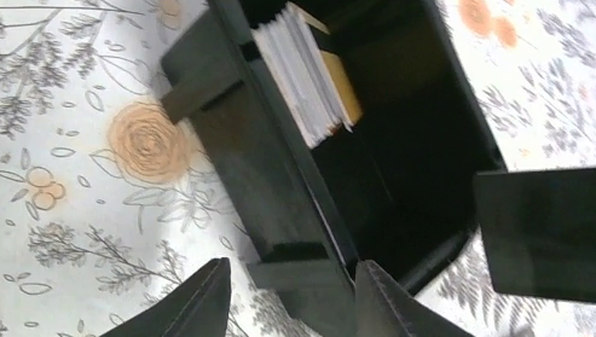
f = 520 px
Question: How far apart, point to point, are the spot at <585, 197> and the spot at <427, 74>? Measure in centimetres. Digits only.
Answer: 11.2

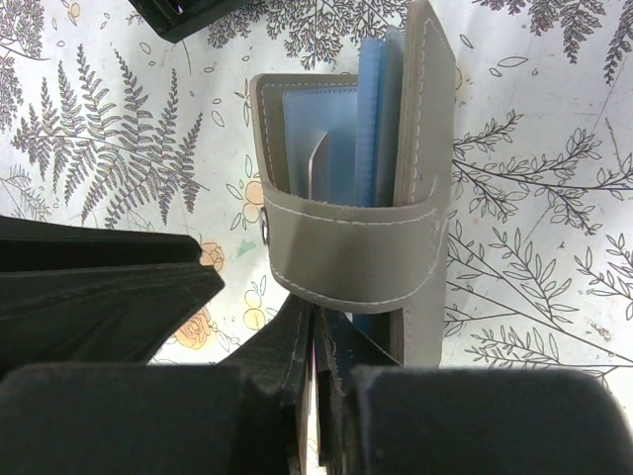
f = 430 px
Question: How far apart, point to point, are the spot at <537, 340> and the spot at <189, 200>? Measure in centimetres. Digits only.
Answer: 16.8

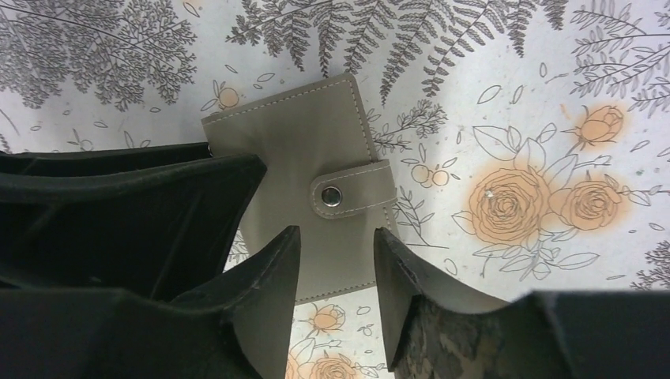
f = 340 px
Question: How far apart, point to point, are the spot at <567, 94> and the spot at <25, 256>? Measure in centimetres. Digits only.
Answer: 21.3

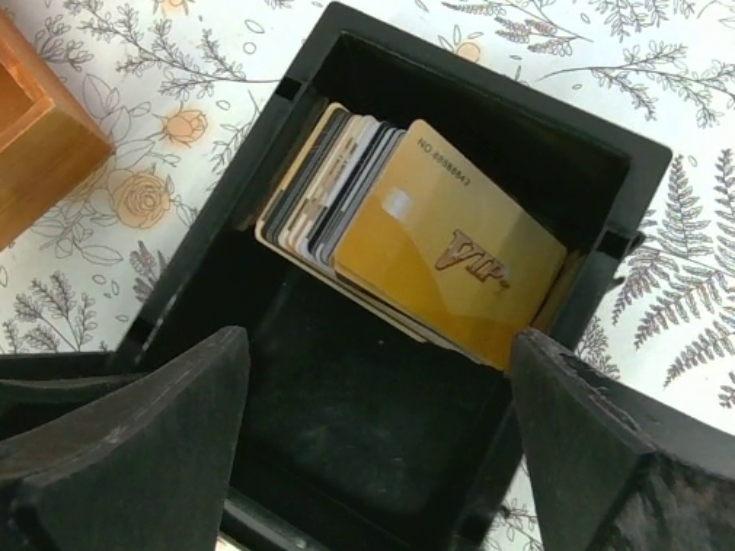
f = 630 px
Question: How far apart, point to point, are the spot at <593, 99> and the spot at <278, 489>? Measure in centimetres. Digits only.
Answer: 20.6

